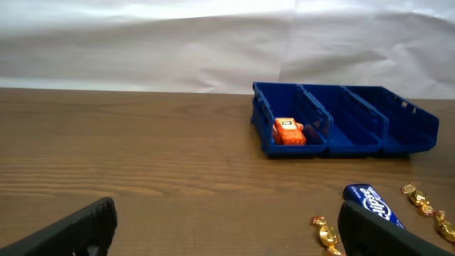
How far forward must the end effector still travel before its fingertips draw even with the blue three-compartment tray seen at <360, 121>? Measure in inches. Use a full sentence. The forward distance from the fingertips along the tool axis to the blue three-compartment tray seen at <360, 121> is 13.3 in.
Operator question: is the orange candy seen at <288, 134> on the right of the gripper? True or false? True
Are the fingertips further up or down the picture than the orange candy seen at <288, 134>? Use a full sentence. In the picture, the fingertips appear further down.
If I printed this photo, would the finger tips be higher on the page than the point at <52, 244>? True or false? True.
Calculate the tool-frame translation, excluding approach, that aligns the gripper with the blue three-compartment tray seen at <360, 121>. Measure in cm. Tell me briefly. You'd move 24.0 cm right and 10.7 cm down.
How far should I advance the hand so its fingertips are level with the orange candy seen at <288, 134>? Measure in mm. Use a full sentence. Depth-wise, along the approach, the orange candy seen at <288, 134> lies in front of the fingers by 277 mm.
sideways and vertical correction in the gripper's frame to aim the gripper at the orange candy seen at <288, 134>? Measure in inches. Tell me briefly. Move 3.6 in right and 4.2 in down.
